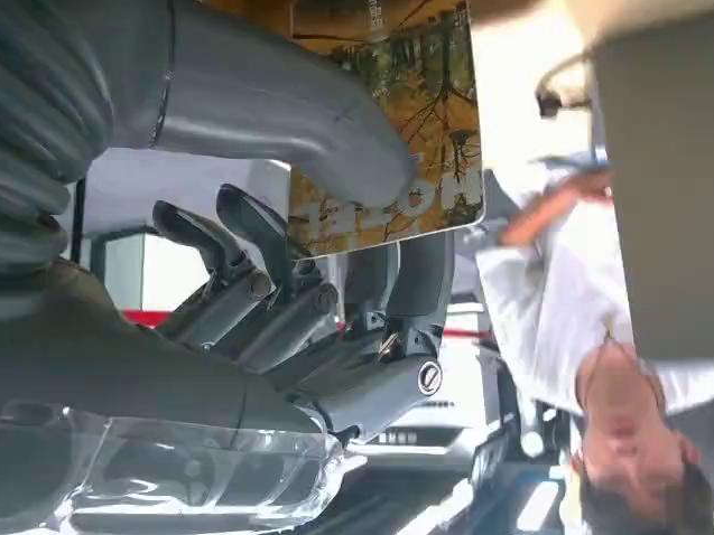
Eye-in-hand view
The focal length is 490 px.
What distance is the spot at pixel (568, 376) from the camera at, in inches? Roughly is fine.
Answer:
34in
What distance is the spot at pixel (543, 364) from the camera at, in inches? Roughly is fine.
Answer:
36in
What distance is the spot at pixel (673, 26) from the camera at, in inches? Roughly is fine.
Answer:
12in
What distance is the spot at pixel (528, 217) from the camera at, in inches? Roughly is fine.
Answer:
39in
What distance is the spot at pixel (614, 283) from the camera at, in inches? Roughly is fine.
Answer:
34in
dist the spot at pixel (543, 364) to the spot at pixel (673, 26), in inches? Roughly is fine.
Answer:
28in
